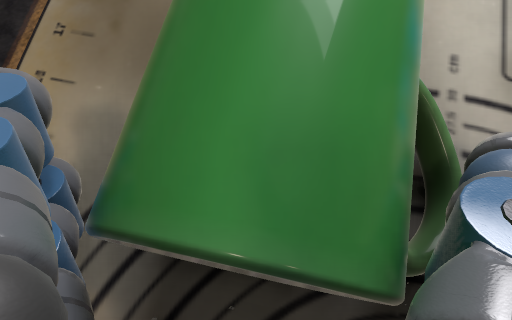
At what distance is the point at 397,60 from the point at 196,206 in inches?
2.18

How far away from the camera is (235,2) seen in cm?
7.8

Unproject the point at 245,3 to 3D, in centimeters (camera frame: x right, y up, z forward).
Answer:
(-0.2, 3.3, 7.7)

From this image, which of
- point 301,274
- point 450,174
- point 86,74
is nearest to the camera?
point 301,274

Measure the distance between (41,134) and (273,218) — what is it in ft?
0.232

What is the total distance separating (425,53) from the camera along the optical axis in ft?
0.524

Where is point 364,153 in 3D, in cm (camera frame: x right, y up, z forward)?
(2.1, 0.1, 7.1)

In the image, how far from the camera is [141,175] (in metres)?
0.070

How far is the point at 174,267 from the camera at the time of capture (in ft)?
0.444

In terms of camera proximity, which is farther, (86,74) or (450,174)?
(86,74)

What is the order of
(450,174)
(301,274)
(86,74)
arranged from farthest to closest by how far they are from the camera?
(86,74)
(450,174)
(301,274)

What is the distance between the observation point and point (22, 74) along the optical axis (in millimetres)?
101

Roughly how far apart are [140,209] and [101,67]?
0.388 feet

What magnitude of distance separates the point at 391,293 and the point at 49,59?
0.167 meters

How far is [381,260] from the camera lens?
6.9 centimetres

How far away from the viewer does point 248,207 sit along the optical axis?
6.2 cm

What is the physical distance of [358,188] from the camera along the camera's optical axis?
0.068m

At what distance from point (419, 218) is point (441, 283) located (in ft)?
0.254

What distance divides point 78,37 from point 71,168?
0.077 metres

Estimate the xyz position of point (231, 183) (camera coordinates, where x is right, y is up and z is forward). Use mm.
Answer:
(-4, -4, 63)

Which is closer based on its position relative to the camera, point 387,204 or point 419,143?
point 387,204

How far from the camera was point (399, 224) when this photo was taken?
0.076m

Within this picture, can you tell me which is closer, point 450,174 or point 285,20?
point 285,20
